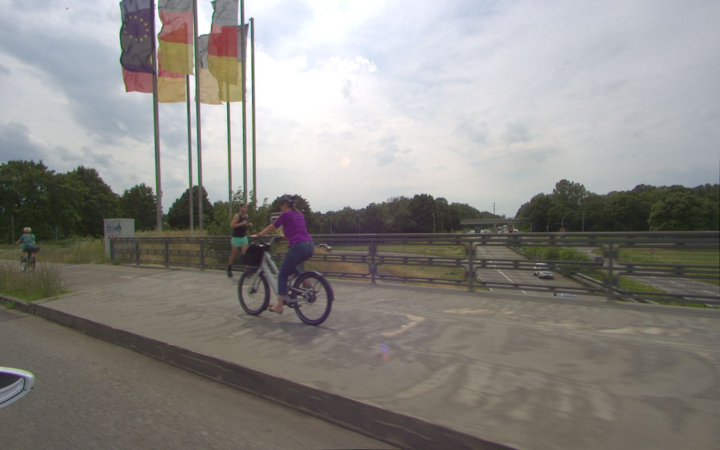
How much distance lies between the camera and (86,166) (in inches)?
2536

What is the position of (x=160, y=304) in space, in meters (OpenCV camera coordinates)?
(-3.72, 1.29, 6.85)

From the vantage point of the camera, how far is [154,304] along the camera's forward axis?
267 inches

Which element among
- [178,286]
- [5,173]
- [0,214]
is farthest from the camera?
[5,173]

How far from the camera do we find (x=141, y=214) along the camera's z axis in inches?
2875

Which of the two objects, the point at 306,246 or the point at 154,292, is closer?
the point at 306,246

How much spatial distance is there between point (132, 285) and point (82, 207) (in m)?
66.4

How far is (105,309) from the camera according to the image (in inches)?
256

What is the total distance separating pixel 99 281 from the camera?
10.3 m

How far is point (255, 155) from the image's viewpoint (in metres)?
33.8

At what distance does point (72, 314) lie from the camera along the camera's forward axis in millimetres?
6224

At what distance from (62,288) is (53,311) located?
231 centimetres

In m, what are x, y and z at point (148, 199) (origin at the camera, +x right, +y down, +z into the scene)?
(-42.39, -6.16, 73.54)

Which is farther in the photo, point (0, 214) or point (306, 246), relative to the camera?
point (0, 214)

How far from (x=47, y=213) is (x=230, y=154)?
1781 inches

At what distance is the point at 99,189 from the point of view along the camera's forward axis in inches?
2569

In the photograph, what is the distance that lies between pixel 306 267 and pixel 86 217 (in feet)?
237

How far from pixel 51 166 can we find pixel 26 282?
6506 centimetres

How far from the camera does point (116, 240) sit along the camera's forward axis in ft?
50.7

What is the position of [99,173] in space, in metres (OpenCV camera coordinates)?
(-48.10, -10.39, 67.99)

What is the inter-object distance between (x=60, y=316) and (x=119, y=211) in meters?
71.8

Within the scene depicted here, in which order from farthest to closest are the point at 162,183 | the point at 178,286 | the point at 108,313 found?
the point at 162,183
the point at 178,286
the point at 108,313

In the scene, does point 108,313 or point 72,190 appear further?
point 72,190
